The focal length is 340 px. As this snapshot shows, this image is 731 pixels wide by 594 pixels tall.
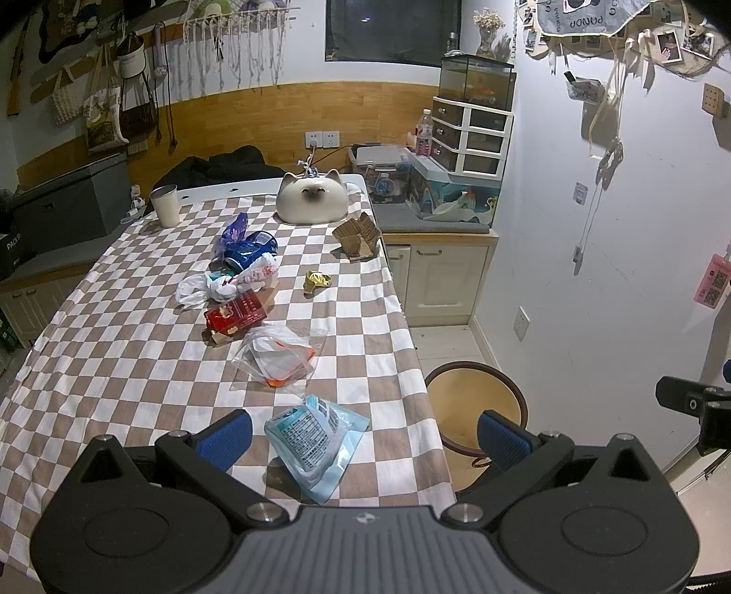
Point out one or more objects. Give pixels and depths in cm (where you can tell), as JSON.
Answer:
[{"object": "checkered bench", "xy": [114, 329], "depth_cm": 48.1}, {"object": "clear bag", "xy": [277, 354]}, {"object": "red packet", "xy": [235, 315], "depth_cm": 47.1}, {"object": "gold wrapper", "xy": [316, 280], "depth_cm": 55.5}, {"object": "light-blue wrapper", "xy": [315, 434], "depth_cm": 31.0}]

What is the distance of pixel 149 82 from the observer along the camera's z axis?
3.664 ft

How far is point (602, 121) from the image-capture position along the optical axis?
22.60 inches

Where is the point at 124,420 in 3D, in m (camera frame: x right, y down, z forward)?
(-0.312, 0.114, 0.352)

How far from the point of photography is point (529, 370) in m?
1.135

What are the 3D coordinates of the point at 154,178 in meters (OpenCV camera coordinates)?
(-1.163, -0.855, 1.479)

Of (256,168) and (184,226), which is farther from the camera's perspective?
(256,168)

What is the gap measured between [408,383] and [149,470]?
1.163 feet

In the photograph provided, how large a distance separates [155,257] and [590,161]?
113.4cm

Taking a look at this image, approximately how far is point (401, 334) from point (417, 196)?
101.7cm

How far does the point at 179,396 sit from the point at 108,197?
1553 mm

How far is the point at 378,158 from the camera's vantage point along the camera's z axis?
4.390 ft

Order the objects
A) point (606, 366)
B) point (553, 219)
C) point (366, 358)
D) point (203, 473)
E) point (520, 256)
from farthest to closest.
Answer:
point (520, 256) → point (553, 219) → point (606, 366) → point (366, 358) → point (203, 473)

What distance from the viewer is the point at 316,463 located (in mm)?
304

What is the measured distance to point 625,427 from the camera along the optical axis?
2.101 feet

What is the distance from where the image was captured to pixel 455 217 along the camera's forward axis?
1.301 m

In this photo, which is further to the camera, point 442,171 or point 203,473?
point 442,171

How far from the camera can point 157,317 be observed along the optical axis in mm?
507
